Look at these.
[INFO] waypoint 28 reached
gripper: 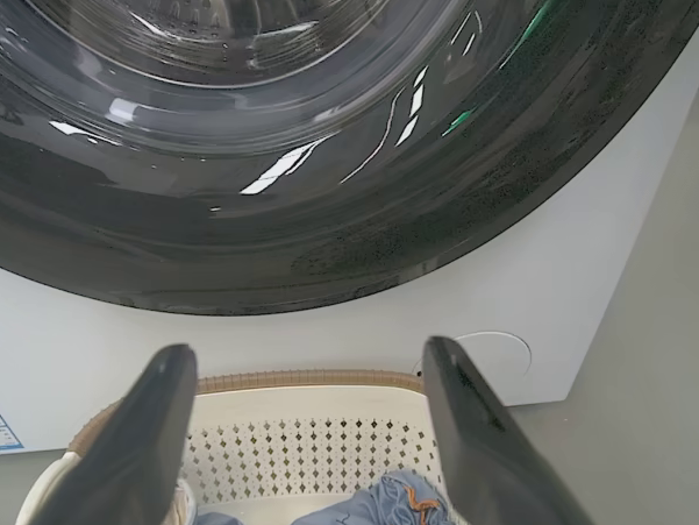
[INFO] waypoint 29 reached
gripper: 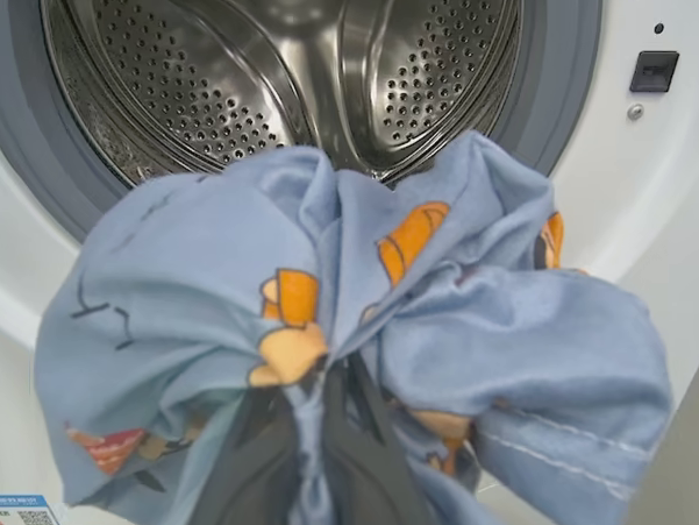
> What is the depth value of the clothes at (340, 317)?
4.0 inches
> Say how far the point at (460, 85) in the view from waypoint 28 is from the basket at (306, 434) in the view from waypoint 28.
11.7 inches
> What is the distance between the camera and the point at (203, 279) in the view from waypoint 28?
13.9 inches
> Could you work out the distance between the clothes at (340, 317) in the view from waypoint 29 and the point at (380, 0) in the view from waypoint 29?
22.8 inches
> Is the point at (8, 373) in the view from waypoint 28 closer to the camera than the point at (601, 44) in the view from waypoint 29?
no
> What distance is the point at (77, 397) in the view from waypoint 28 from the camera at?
18.2 inches
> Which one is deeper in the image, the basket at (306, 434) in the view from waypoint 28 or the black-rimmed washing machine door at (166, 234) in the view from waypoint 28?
the basket
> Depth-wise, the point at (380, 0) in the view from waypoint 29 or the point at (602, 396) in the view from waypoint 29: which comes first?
the point at (602, 396) in the view from waypoint 29
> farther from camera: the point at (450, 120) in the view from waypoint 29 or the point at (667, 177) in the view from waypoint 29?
the point at (450, 120) in the view from waypoint 29
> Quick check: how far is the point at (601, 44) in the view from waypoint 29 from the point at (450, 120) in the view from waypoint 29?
14.2 inches
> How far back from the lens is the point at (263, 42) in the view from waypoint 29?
24.2 inches
